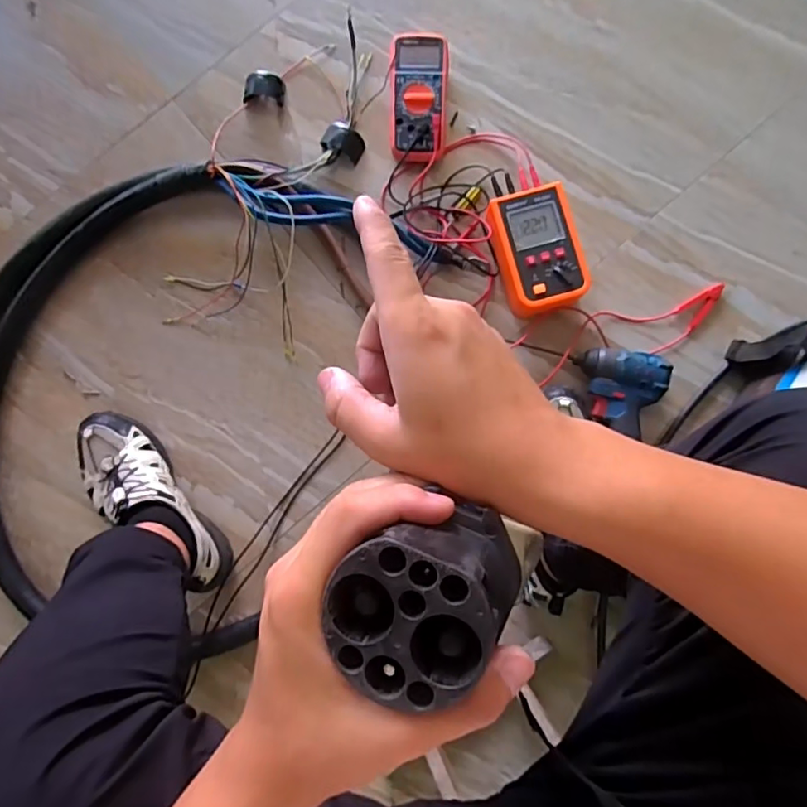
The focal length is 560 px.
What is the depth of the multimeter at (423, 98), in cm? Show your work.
Edge pixels: (419, 32), (419, 164)
Physical size ≈ 18.8 cm
Size in pixels = 164 - 32 = 132 px
Distance = focal length × physical size / size in pixels = 560 × 18.8 / 132 = 79.8 cm
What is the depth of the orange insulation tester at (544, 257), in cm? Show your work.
Edge pixels: (520, 191), (554, 310)
Physical size ≈ 17.1 cm
Size in pixels = √((554 - 520)² + (310 - 191)²) = 124 px
Distance = focal length × physical size / size in pixels = 560 × 17.1 / 124 = 77.2 cm
